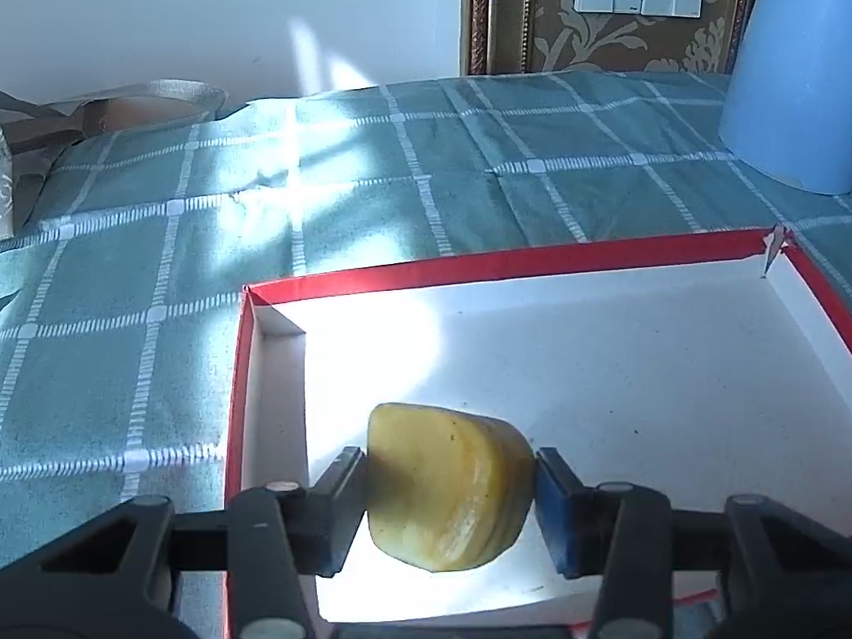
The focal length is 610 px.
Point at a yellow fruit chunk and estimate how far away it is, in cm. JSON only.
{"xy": [451, 480], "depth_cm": 13.3}
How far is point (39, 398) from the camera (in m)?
0.28
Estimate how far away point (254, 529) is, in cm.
8.7
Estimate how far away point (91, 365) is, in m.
0.30
